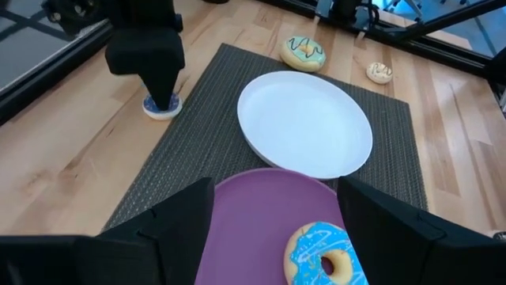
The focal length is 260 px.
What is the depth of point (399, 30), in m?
0.584
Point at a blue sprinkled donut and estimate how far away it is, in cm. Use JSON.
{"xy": [319, 241], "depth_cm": 24.5}
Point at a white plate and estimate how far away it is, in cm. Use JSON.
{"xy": [304, 123], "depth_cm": 38.0}
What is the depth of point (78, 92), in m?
0.336
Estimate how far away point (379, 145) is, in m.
0.390
